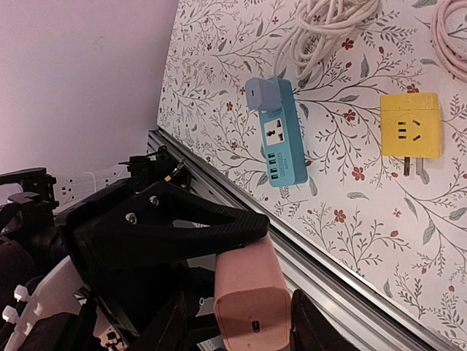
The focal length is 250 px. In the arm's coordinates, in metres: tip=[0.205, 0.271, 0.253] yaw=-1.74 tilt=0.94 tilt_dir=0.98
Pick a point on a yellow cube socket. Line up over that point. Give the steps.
Yellow cube socket: at (411, 116)
Going straight down, the gripper lands at: (400, 203)
Error right in the picture ≈ 0.023 m
Error up in the picture ≈ 0.091 m
Picture right, in the arm's axes = (cos(yaw), sin(yaw)) = (cos(-1.74), sin(-1.74)) = (-0.168, -0.986)
Picture up, in the arm's axes = (-sin(yaw), cos(yaw)) = (0.986, -0.168)
Move = error right × picture right + error up × picture up = 0.023 × (-0.168, -0.986) + 0.091 × (0.986, -0.168) = (0.086, -0.038) m
Goal = tip + move = (0.205, 0.271) + (0.086, -0.038) = (0.291, 0.233) m
Distance to move = √(0.086² + (-0.038)²) = 0.094 m
Lined up to begin with (within 0.02 m)? 0.094 ≥ 0.02, so no
